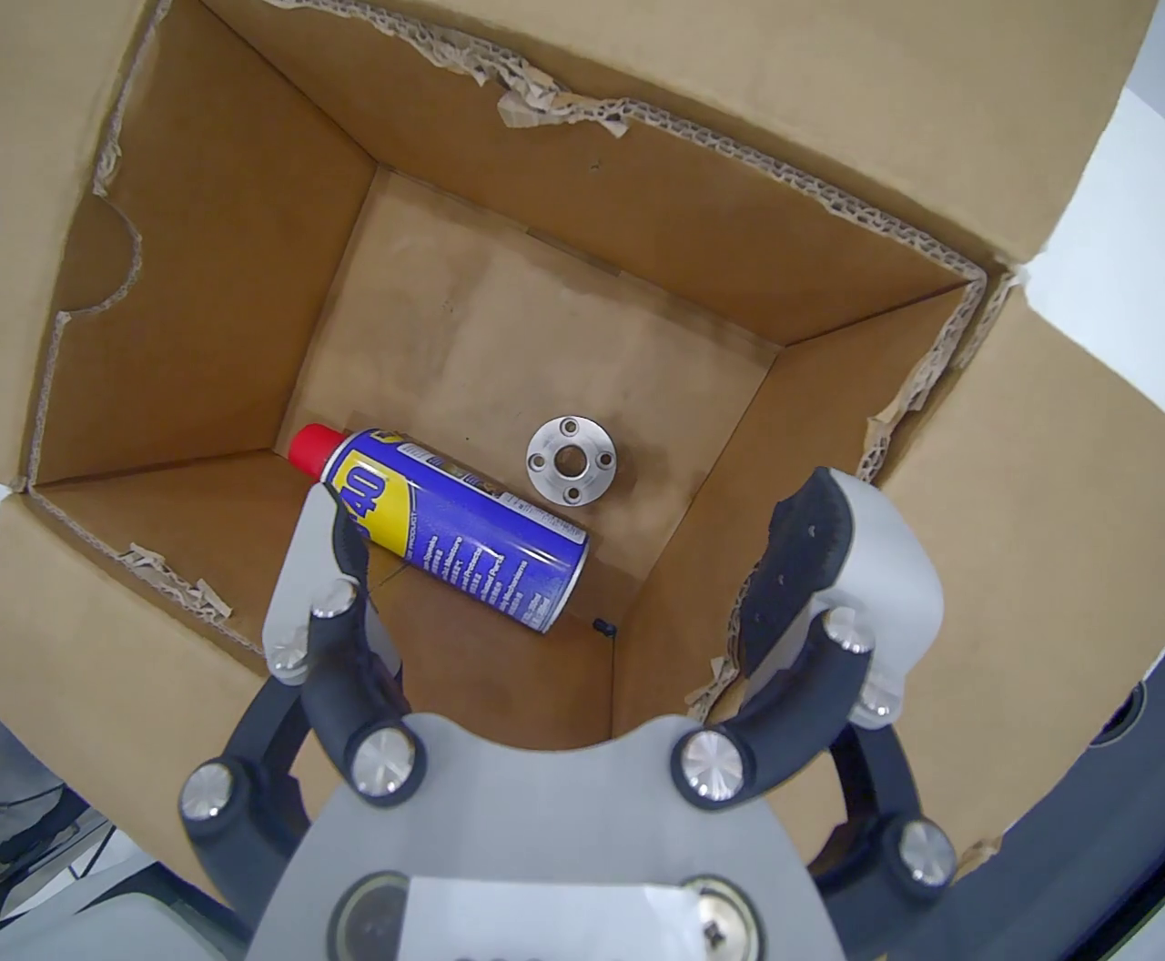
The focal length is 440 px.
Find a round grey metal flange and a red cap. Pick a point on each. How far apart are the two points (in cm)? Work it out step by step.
Round grey metal flange: pixel (572, 461), depth ≈ 26.8 cm
Red cap: pixel (317, 441), depth ≈ 26.3 cm
Offset across the image ≈ 15.6 cm
Depth offset = 26.8 - 26.3 = 0.5 cm
Straight-line distance = √(offset across the image² + depth offset²) = √(15.6² + 0.5²) = 15.6 cm
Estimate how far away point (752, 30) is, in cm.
10.5
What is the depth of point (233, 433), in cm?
27.7
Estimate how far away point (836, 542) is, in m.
0.082
